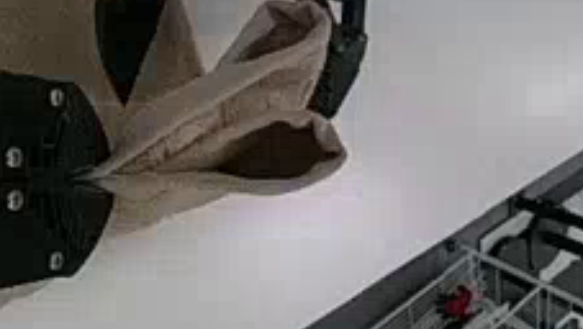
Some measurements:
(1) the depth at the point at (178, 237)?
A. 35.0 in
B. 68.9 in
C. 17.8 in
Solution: C
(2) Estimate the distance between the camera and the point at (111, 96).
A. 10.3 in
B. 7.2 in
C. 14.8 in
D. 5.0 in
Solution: C
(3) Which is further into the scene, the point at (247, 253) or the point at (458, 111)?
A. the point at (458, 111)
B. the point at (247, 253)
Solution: A
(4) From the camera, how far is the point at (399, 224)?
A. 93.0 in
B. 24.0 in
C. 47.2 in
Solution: B
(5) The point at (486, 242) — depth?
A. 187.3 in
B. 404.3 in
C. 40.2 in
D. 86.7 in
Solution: D
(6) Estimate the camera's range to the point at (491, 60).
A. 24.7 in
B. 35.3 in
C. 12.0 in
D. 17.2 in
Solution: A
